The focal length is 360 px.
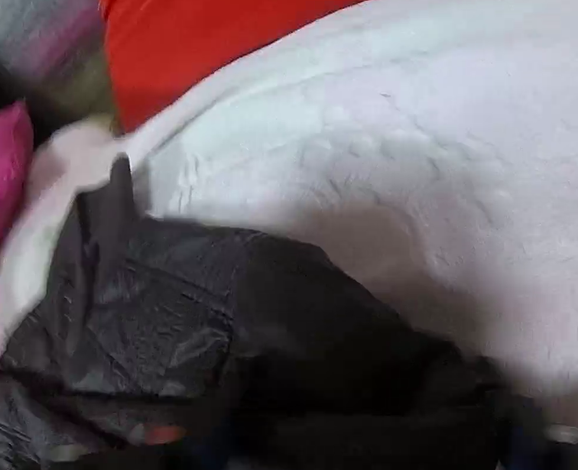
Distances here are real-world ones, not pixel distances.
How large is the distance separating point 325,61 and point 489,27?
9.8cm

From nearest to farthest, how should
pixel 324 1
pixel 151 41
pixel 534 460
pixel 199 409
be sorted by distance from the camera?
pixel 534 460, pixel 199 409, pixel 324 1, pixel 151 41

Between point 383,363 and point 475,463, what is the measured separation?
0.038m

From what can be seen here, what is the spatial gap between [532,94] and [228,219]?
148mm

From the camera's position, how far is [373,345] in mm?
98

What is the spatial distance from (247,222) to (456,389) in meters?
0.114

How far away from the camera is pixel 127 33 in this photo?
41.4cm

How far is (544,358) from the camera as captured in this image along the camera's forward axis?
77 millimetres

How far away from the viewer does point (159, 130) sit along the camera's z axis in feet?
0.951

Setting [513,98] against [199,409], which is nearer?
[199,409]

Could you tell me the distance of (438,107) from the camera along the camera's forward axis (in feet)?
0.455

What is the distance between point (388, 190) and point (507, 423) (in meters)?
0.091

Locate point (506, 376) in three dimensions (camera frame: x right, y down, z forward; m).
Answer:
(0.059, 0.039, 0.082)

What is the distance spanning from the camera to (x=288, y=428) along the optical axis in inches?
3.25

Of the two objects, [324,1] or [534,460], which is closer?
[534,460]

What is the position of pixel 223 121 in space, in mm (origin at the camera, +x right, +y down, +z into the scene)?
(-45, -74, 228)

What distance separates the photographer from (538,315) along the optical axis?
0.083 meters

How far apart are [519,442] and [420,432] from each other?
24mm

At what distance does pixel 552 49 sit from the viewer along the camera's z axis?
0.397 ft

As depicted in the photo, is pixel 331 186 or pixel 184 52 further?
pixel 184 52

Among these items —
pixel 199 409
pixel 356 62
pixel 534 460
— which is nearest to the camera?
pixel 534 460

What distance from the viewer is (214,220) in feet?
0.597

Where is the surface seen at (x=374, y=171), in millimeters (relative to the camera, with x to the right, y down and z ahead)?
(33, -25, 140)
